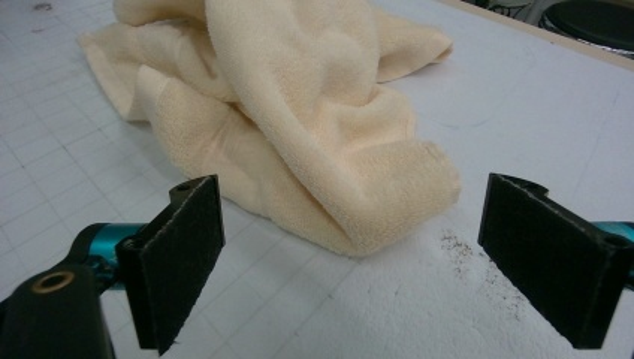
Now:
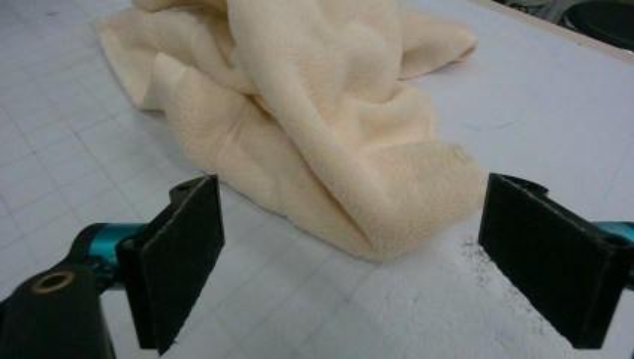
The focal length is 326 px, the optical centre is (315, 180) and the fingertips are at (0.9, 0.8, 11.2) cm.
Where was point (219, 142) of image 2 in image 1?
[203, 150]
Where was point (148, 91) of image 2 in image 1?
[134, 103]
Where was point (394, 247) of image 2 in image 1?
[372, 243]
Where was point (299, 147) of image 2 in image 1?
[279, 150]
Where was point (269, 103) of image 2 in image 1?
[249, 110]
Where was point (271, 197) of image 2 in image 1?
[255, 200]
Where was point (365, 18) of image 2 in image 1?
[341, 26]
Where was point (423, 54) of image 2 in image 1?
[401, 58]
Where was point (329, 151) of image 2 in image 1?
[307, 154]
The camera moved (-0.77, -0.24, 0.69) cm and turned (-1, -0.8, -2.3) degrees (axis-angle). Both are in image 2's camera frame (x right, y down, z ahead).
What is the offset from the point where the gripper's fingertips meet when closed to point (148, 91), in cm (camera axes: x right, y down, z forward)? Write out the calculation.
Same point in image 1: (134, 103)
Lens distortion: small
Corrected for the turn = (134, 103) rotated by (1, 0.8, 2.3) degrees = (142, 90)
Shift in x = 142 − 148 = -6 px, too small to triangulate
Depth by eye ≈ 20.9 cm
Right of the camera = (x − centre x) × depth / focal length = (148 − 315) × 20.9 / 326 = -10.7 cm
Down from the camera = (y − centre y) × depth / focal length = (91 − 180) × 20.9 / 326 = -5.7 cm
Offset = (right, down, depth) − fingertips = (-10.7, -5.7, 20.9) − (0.9, 0.8, 11.2) = (-11.6, -6.5, 9.7) cm
If I closed now, would that point be between the fingertips? no
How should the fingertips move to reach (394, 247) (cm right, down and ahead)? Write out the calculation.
Same point in image 1: (372, 243)
Lens distortion: small
Corrected for the turn = (372, 243) rotated by (1, 0.8, 2.3) degrees = (374, 240)
Shift in x = 374 − 394 = -20 px
Pixels from centre = 374 − 315 = 59 px
Depth = (focal length × move right − pixels from centre × move ahead) / shift = (326 × (-0.77) − 59 × 0.69) / (-20) = (-251.02 − 40.71) / (-20) = -291.73 / (-20) = 14.6 cm
Right of the camera = (x − centre x) × depth / focal length = (394 − 315) × 14.6 / 326 = 3.5 cm
Down from the camera = (y − centre y) × depth / focal length = (247 − 180) × 14.6 / 326 = 3.0 cm
Offset = (right, down, depth) − fingertips = (3.5, 3.0, 14.6) − (0.9, 0.8, 11.2) = (2.6, 2.2, 3.4) cm
If I closed now, would that point be between the fingertips? no
